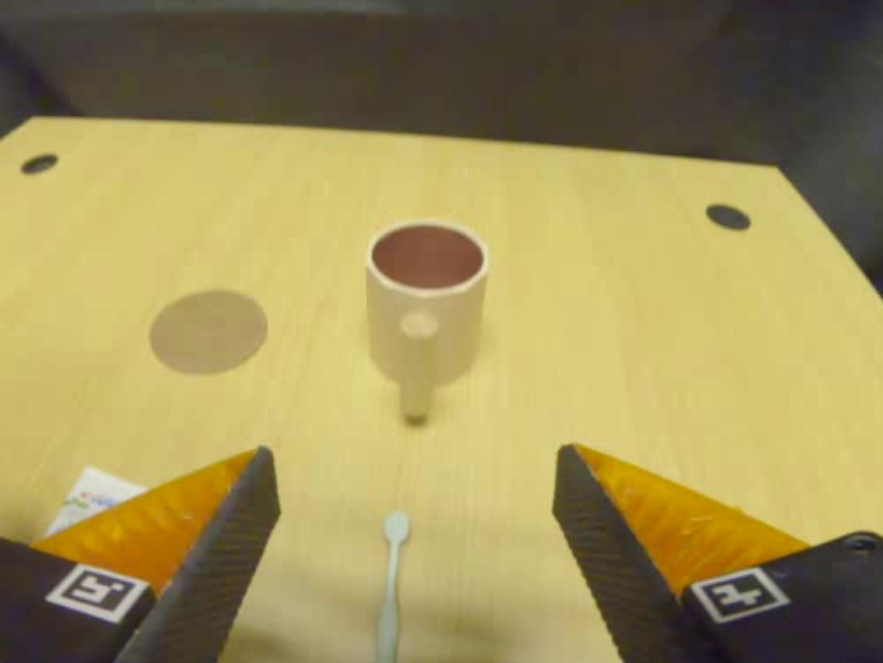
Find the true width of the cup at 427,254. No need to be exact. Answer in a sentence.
A grasp on the cup at 427,254 requires a jaw opening of about 3 in.
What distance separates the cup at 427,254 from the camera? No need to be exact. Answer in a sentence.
The distance from the camera to the cup at 427,254 is 16 in.
